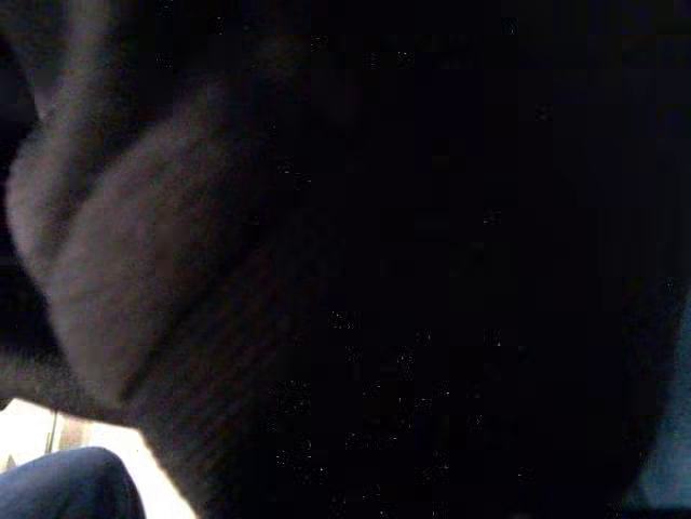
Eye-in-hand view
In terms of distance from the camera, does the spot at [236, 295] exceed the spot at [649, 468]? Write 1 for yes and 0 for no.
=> 0
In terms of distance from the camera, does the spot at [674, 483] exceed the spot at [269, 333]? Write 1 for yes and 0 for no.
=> 1
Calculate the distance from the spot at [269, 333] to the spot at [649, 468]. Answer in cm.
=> 8.0 cm.
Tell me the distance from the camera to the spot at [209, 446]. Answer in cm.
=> 6.9 cm.
